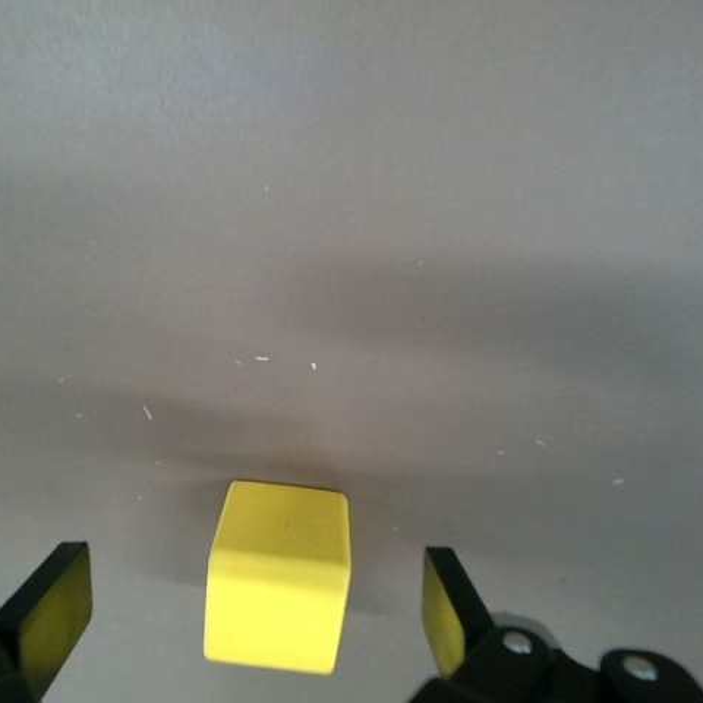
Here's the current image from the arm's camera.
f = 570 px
**Question:** camera to the yellow block at <281, 549> distance pls
Options: 20 cm | 10 cm
**Answer:** 20 cm

**Question:** I need the width of the yellow block at <281, 549>.
Options: 9 cm | 5 cm
**Answer:** 5 cm

**Question:** Compute the real length of the yellow block at <281, 549>.
Options: 4 cm | 7 cm
**Answer:** 7 cm

